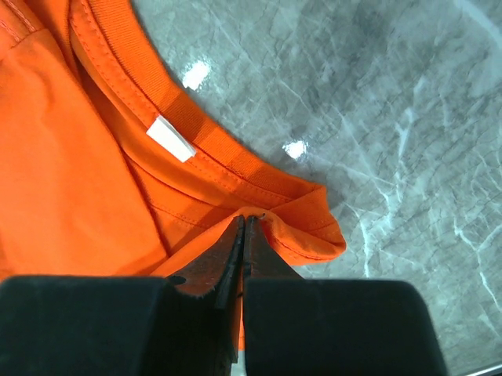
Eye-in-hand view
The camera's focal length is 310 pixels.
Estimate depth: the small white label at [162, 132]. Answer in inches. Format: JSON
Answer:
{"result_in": 6.3}
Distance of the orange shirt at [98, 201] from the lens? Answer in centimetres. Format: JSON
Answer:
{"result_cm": 19.7}
